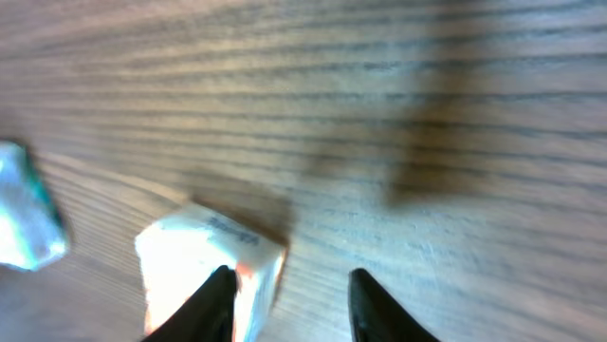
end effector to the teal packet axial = 3 inches
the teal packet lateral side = left
